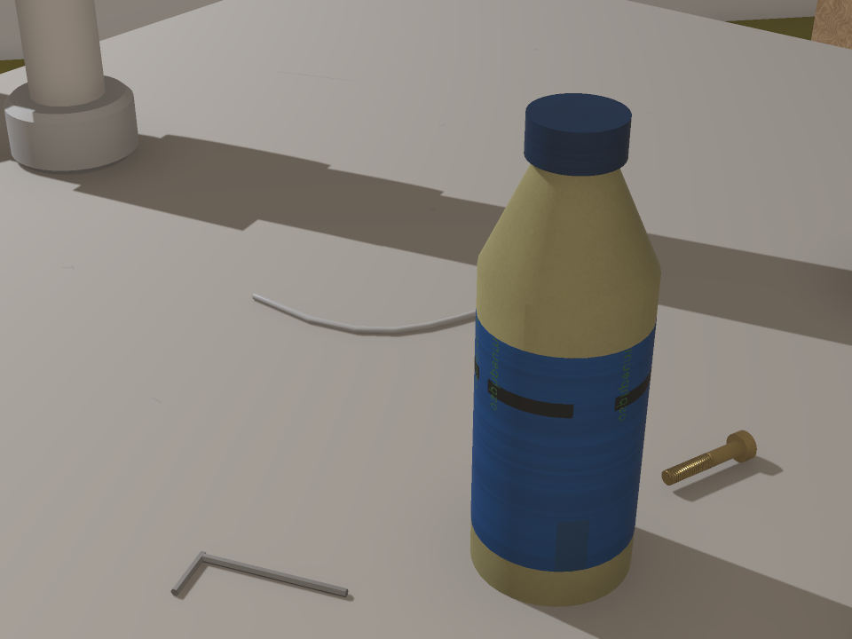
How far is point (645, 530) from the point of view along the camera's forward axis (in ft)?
1.55

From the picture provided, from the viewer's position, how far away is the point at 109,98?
2.399ft

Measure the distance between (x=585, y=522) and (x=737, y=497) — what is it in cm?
9.2

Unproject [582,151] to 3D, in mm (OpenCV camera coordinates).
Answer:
(43, -46, 371)

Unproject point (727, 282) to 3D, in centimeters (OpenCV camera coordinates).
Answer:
(14.1, -1.7, 62.8)

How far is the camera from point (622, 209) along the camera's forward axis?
0.39m

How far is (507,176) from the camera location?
0.73 metres

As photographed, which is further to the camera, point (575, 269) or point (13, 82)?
point (13, 82)

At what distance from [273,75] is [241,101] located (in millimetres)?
47

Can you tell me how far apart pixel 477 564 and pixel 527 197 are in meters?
0.14

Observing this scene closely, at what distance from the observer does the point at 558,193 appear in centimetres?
38.0

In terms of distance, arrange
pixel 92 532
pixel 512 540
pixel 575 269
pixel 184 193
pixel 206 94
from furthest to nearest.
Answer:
1. pixel 206 94
2. pixel 184 193
3. pixel 92 532
4. pixel 512 540
5. pixel 575 269

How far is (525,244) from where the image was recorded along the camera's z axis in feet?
1.26

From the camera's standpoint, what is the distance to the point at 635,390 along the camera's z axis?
40.6 cm

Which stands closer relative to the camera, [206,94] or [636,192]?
[636,192]

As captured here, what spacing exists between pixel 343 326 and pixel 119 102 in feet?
0.75

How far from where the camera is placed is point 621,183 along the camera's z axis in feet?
1.27
